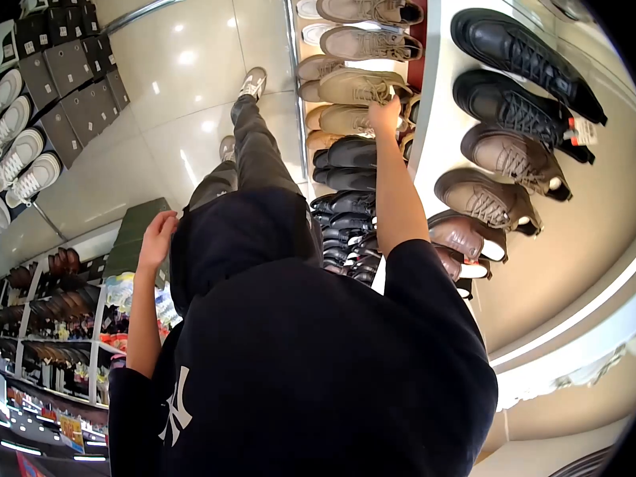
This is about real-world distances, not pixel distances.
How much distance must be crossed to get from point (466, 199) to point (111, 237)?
165.5cm

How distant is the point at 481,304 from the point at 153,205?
1752 mm

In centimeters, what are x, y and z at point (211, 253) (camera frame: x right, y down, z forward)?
(-19.2, 2.7, 40.9)

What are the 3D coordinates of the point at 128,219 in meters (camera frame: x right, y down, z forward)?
(-1.147, -0.128, 1.152)

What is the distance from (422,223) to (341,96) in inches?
17.69

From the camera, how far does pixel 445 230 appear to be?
0.54 metres

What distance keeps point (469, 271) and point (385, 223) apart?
0.39 meters

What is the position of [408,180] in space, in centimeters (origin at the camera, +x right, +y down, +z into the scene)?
(16.2, -10.3, 40.6)

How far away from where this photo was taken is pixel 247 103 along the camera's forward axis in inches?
33.74

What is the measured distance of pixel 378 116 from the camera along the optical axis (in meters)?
0.47

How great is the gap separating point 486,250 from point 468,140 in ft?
0.96

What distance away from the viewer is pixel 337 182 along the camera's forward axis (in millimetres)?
835

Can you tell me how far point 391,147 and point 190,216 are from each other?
1.514ft

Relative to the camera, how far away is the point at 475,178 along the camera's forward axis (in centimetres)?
41.7

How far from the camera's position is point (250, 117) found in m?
0.84

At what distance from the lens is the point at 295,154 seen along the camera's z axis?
1325 mm

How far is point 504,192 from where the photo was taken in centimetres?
42.9

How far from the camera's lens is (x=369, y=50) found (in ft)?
1.57
